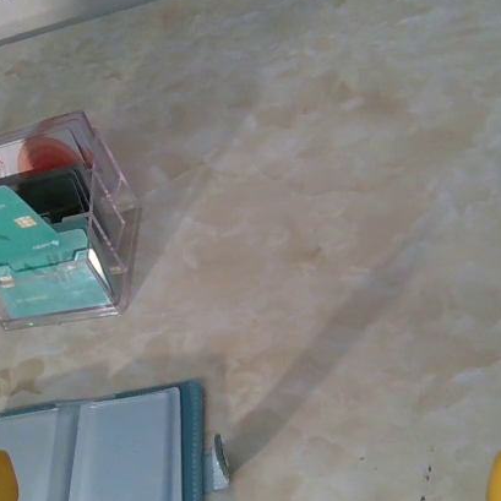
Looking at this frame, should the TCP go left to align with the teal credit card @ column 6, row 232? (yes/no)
yes
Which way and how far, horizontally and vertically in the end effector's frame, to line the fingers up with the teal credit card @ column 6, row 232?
14.7 cm left, then 2.1 cm down
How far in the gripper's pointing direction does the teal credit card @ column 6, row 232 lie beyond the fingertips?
around 20.9 cm
